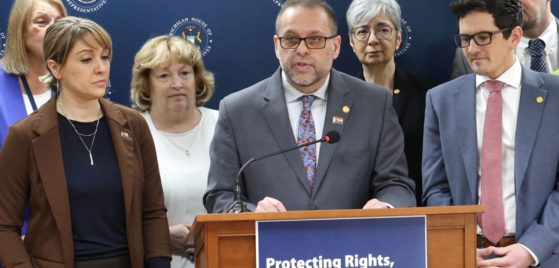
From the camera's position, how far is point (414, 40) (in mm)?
4110

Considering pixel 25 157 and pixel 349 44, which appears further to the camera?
pixel 349 44

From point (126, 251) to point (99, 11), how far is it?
1676mm

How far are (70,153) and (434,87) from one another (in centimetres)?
171

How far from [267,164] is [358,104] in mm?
426

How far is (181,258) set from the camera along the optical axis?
10.7 feet

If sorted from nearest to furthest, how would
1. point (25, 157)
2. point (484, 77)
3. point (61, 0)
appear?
1. point (25, 157)
2. point (484, 77)
3. point (61, 0)

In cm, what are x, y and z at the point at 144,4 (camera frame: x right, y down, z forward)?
(-69, -66, 388)

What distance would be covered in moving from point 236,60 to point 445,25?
3.76ft

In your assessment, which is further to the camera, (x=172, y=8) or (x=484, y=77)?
(x=172, y=8)

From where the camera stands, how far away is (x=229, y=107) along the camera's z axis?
2.89 m

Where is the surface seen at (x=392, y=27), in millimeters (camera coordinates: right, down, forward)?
(561, -524, 3783)

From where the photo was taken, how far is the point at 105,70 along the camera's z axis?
103 inches

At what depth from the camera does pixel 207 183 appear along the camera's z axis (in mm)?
2950

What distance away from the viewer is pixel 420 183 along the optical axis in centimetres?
373

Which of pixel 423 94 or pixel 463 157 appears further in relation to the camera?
pixel 423 94

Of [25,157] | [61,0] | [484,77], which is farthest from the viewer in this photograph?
[61,0]

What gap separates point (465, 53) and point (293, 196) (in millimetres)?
884

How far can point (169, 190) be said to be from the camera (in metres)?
3.30

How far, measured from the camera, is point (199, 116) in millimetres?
3547

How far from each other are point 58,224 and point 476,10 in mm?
1718

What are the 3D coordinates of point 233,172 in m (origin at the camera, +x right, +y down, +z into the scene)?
(-0.17, 0.14, 2.80)

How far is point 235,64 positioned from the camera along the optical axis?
3991 mm
